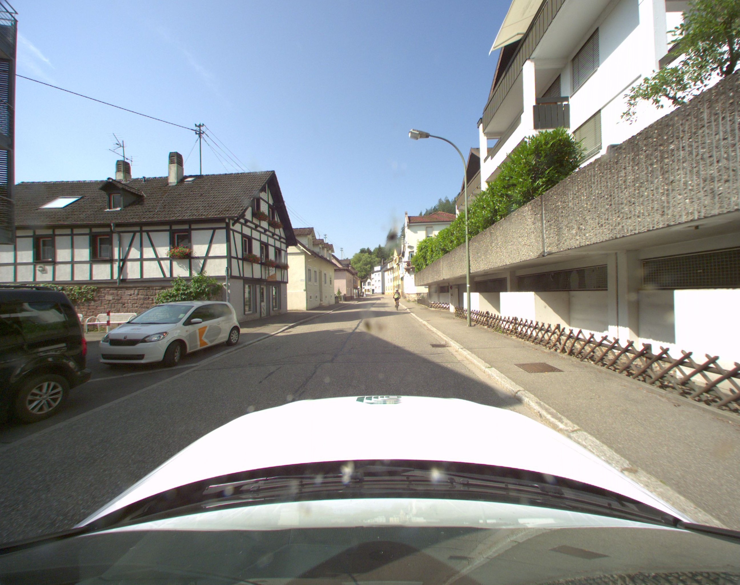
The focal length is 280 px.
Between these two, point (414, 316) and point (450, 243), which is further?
point (414, 316)

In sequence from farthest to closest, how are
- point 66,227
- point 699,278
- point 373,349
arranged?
point 66,227, point 373,349, point 699,278

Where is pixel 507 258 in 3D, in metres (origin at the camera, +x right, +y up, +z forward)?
(3.69, 0.91, 7.73)

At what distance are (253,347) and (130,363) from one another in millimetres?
3127

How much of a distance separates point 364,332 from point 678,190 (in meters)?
8.72

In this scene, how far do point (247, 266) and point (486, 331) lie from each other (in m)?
12.8

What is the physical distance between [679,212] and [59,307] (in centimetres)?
843

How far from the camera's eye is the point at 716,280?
4337 mm

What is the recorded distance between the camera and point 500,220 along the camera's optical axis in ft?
26.2

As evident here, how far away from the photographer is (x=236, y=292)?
14.4 m

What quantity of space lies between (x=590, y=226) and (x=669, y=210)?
1.31 metres

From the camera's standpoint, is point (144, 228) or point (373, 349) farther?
point (144, 228)

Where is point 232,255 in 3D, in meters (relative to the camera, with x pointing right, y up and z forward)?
(-7.25, 1.79, 14.11)

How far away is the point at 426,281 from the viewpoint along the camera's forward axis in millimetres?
22618

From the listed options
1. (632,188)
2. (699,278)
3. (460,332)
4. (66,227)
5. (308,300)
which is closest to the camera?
(632,188)

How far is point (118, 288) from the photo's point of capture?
13.1 metres

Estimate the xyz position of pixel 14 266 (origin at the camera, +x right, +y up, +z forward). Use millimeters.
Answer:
(-18379, 1233, 14112)

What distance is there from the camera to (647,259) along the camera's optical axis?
5499mm

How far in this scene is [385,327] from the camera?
1200cm

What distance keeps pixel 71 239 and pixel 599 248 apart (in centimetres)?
2190

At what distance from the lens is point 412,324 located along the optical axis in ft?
42.8

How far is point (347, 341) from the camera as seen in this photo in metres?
8.55

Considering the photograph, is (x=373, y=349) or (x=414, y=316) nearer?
(x=373, y=349)
